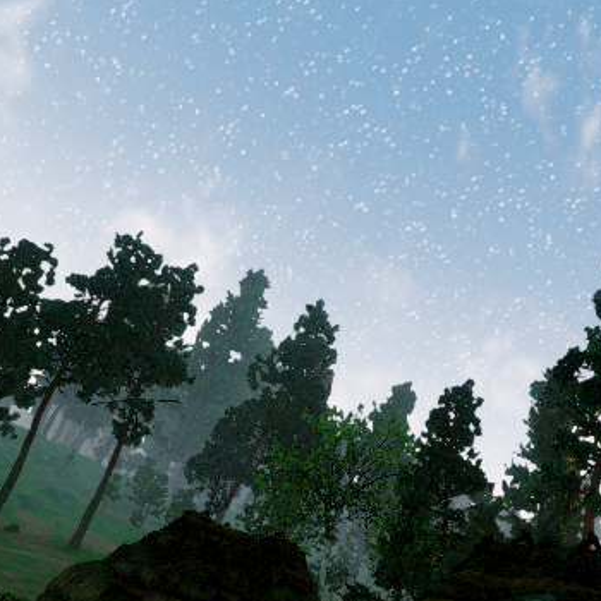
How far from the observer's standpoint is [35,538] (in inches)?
2448

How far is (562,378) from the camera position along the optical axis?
116 feet

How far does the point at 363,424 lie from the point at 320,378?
19420mm

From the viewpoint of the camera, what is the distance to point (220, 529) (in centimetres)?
1465

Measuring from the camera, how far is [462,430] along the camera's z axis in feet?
158

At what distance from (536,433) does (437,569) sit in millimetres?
36626

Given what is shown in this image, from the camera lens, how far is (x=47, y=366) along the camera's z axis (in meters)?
60.6

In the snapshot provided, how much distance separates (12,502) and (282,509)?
40463mm

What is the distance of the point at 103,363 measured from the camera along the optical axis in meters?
63.2

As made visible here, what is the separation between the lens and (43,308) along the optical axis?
61.2 metres

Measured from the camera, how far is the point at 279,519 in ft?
194

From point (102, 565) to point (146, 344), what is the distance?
54.9m

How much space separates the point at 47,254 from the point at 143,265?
10123 mm

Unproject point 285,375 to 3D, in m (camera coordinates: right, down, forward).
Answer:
(-1.79, 11.19, 78.51)

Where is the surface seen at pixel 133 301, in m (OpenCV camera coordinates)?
(-19.44, 0.85, 69.39)

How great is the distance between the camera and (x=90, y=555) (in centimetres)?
6186

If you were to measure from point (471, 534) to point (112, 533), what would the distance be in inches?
2043

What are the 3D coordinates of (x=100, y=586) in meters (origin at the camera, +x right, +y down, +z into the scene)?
(-4.58, 6.67, 12.56)
